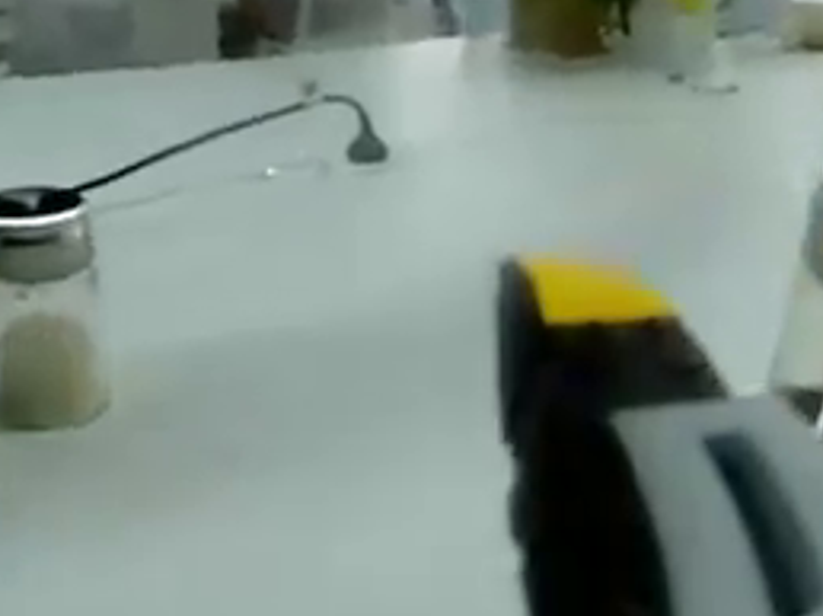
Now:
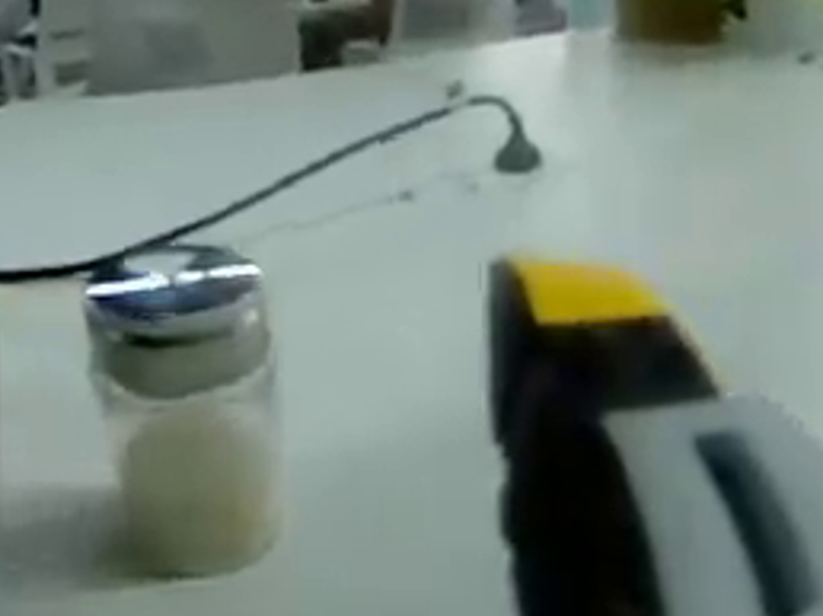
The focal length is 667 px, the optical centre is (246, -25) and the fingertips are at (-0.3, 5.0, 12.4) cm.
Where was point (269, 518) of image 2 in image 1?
[98, 389]
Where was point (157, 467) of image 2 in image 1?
[21, 339]
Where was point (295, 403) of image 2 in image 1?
[134, 324]
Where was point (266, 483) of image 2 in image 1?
[91, 353]
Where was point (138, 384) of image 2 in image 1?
[6, 273]
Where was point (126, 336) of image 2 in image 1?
out of view
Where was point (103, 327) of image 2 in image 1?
out of view
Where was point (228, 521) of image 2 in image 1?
[67, 386]
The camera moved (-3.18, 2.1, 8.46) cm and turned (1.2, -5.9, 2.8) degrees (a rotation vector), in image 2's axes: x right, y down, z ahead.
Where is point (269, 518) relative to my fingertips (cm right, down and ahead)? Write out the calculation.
Same point in image 1: (98, 389)
Lens distortion: too large to triangulate
Estimated depth ≈ 13.7 cm
Right of the camera ≈ 0.6 cm
Down from the camera ≈ 14.8 cm
From the fingertips = (right, down, depth) - fingertips = (0.6, 14.8, 13.7) - (-0.3, 5.0, 12.4) = (0.9, 9.8, 1.3) cm
Would closing now pinch that exact spot? no
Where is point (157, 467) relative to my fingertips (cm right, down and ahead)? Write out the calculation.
Same point in image 1: (21, 339)
Lens distortion: too large to triangulate
Estimated depth ≈ 13.0 cm
Right of the camera ≈ -2.2 cm
Down from the camera ≈ 12.1 cm
From the fingertips = (right, down, depth) - fingertips = (-2.2, 12.1, 13.0) - (-0.3, 5.0, 12.4) = (-1.9, 7.1, 0.6) cm
Would closing now pinch that exact spot? no
